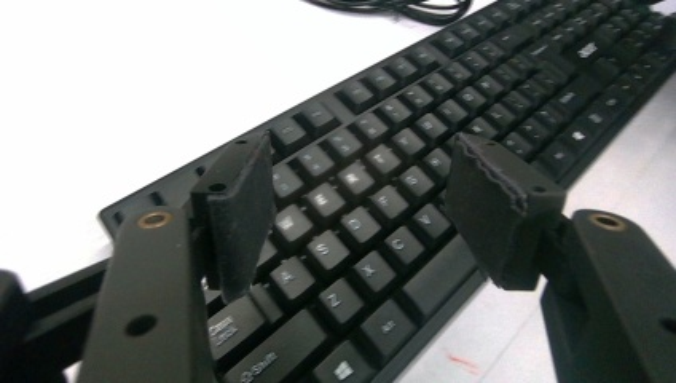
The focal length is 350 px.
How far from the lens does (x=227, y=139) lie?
19.0cm

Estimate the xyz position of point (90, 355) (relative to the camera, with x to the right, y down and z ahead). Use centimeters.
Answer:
(-3.4, 2.3, 4.7)

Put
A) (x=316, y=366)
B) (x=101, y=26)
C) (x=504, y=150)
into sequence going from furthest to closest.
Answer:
(x=101, y=26) → (x=316, y=366) → (x=504, y=150)

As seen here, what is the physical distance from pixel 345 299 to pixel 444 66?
16.1 centimetres

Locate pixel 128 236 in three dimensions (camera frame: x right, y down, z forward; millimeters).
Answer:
(-43, 9, 70)

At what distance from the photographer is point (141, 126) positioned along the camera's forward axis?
18.7 centimetres

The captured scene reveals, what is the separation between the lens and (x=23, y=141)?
0.565 feet

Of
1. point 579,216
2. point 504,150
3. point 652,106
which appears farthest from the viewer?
point 652,106

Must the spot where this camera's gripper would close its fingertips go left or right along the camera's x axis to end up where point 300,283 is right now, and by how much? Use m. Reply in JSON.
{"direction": "left", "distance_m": 0.020}

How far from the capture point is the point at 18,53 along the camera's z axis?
0.200 m

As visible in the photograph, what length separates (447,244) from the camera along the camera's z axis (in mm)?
157

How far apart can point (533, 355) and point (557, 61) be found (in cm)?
19.1

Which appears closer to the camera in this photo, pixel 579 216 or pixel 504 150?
pixel 579 216

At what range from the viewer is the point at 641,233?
6.8 centimetres

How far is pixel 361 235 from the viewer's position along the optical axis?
151 mm

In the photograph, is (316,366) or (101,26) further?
(101,26)

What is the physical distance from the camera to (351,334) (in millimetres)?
135

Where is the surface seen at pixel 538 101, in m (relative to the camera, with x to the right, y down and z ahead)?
(0.123, -0.056, 0.212)

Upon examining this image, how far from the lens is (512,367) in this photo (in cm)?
15.1

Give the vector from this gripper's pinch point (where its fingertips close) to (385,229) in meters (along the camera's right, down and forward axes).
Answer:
(0.017, 0.022, 0.051)

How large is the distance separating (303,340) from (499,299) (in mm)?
98

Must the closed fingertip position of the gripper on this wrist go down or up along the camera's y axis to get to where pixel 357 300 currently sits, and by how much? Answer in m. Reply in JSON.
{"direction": "down", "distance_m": 0.048}

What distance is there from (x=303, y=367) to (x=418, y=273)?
59mm

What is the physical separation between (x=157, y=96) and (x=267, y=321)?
0.480ft

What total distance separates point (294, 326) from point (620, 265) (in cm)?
10.4

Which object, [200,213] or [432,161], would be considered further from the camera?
[432,161]

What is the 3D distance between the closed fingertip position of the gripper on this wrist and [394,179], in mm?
69
